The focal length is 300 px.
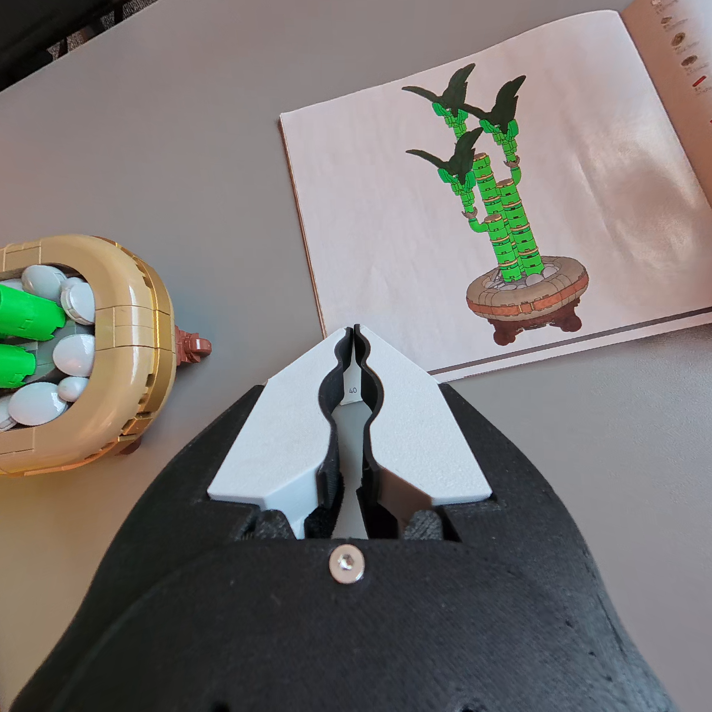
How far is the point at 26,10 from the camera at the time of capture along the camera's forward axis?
196 millimetres

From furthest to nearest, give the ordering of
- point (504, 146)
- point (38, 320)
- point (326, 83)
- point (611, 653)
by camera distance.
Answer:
point (326, 83) > point (504, 146) > point (38, 320) > point (611, 653)

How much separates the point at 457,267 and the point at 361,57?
146mm

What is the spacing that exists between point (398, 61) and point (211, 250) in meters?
0.157

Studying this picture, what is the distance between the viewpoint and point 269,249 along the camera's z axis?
16.9 cm

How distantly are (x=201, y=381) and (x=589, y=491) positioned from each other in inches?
7.69

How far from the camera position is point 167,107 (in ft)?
0.631

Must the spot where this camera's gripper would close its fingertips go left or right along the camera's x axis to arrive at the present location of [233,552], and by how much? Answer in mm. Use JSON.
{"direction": "left", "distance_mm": 21}

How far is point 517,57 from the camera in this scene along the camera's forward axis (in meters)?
0.167

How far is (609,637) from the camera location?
0.045m

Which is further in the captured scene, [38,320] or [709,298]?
[709,298]

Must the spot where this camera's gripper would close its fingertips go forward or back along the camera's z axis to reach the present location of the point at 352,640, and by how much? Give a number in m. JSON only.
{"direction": "back", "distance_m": 0.111}

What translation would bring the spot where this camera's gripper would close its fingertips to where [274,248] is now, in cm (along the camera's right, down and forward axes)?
(-4.5, -4.7, 1.6)

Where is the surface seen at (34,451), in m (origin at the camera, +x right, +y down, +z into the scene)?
(-0.117, 0.035, 0.108)

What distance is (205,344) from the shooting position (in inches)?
6.06

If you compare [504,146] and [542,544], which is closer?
[542,544]

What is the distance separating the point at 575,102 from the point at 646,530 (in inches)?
8.35

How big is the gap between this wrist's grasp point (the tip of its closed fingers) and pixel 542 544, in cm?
11.4

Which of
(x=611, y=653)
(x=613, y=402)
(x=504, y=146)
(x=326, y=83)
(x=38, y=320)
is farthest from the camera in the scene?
(x=326, y=83)

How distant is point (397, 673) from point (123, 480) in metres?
0.176

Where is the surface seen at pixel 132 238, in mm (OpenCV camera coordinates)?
(-135, -71, 181)

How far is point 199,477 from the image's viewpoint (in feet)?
0.225

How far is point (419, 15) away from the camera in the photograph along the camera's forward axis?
0.181 meters

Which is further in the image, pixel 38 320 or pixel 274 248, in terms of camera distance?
pixel 274 248

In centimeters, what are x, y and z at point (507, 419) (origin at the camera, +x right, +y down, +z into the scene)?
(7.2, 3.0, 14.1)

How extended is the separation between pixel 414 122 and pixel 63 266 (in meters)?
0.186

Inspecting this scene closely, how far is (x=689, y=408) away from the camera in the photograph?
133mm
